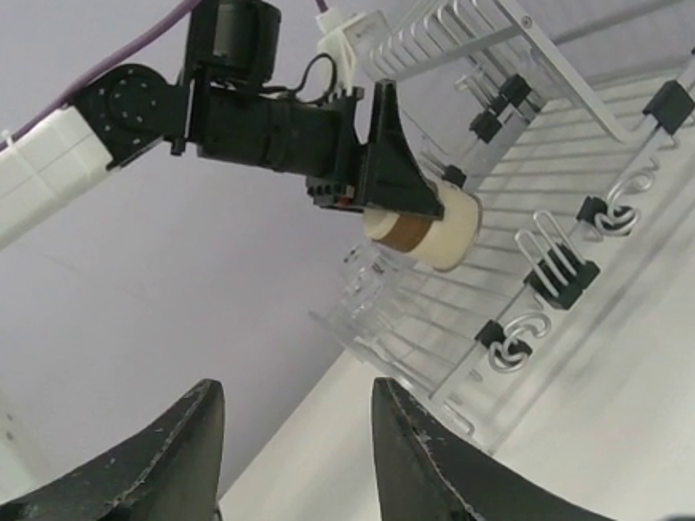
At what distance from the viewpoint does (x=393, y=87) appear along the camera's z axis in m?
0.494

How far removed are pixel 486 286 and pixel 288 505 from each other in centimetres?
31.2

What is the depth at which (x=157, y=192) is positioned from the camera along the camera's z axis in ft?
2.584

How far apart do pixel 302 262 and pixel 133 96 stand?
445mm

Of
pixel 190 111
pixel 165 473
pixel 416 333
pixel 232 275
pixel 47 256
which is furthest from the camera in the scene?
pixel 232 275

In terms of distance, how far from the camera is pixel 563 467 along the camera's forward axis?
416mm

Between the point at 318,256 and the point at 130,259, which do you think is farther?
the point at 318,256

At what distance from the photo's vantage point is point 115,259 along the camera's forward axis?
0.780 meters

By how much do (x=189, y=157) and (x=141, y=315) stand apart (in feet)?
0.696

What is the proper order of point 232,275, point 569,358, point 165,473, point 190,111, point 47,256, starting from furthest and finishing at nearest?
point 232,275 → point 47,256 → point 569,358 → point 190,111 → point 165,473

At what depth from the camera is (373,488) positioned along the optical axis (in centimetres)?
56.2

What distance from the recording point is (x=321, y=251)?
2.825 ft

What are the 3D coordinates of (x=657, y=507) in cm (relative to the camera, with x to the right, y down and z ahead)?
(17.3, 13.8, 34.7)

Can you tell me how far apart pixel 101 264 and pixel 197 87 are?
0.394 metres

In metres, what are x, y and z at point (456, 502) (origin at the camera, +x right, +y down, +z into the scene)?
(0.014, 0.030, 0.077)

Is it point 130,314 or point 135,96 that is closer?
point 135,96

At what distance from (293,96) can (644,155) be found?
271mm

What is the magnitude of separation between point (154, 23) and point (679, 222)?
24.79 inches

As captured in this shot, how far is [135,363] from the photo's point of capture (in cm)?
79.8

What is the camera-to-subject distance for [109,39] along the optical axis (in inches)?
30.12

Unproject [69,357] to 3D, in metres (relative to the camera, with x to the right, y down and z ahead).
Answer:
(-0.355, 0.123, 0.772)

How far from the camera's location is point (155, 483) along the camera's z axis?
8.1 centimetres

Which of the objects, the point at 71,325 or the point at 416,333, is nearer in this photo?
the point at 416,333
